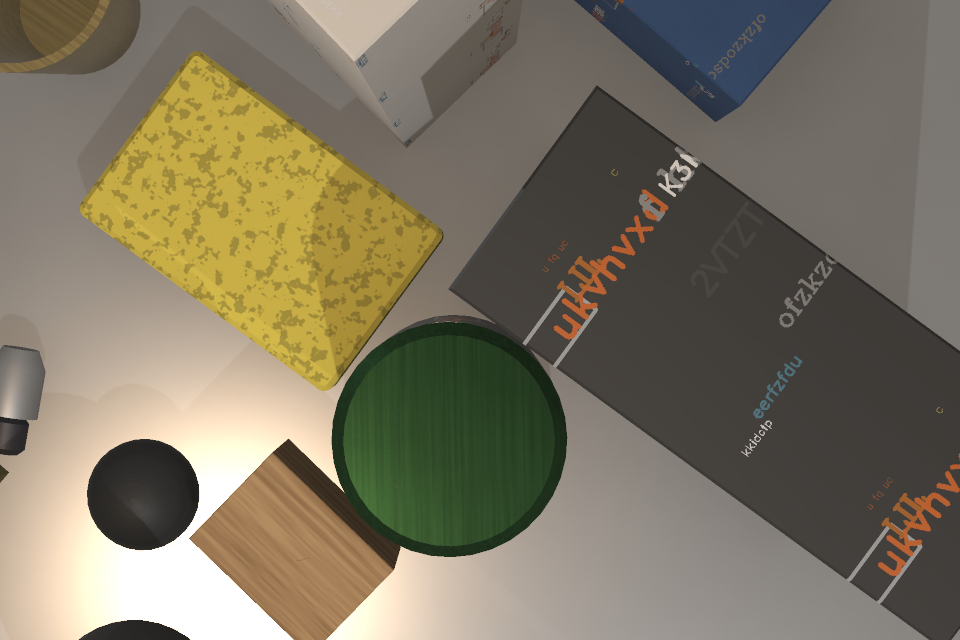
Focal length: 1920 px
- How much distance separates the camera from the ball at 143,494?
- around 26.4 inches
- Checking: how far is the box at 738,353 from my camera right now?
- around 19.1 inches
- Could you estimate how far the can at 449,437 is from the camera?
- around 23.6 inches
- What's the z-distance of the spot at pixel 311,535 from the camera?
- around 25.8 inches
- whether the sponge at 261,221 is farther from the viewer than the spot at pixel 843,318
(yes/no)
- yes
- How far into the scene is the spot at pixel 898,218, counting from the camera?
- around 27.8 inches
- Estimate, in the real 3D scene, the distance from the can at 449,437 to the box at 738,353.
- around 5.5 inches
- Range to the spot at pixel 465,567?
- around 27.9 inches
